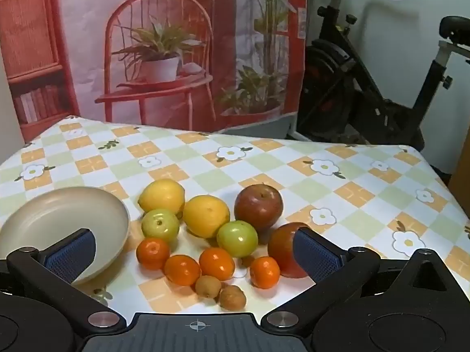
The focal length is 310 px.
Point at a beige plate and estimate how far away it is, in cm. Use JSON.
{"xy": [50, 216], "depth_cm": 42.5}
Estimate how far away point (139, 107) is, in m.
1.086
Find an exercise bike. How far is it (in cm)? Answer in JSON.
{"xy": [340, 95], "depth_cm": 129.9}
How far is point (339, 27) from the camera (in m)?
1.197
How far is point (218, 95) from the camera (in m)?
1.219
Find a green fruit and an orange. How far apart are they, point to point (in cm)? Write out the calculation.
Green fruit: pixel (236, 237), depth: about 34.3 cm
Orange: pixel (215, 262), depth: about 32.2 cm
Gap in the image plane: about 3.4 cm
Depth gap = 34.3 - 32.2 = 2.1 cm
Distance = sqrt(gap in the image plane^2 + depth gap^2) = sqrt(3.4^2 + 2.1^2) = 4.0 cm
